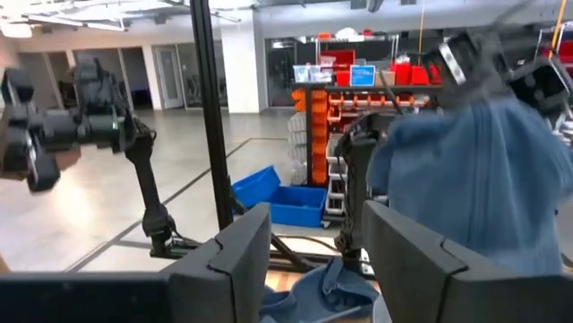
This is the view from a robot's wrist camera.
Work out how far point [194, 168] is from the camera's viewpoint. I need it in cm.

408.3 cm

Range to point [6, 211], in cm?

321.9 cm

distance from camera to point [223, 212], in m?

0.832 m

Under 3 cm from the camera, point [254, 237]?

no

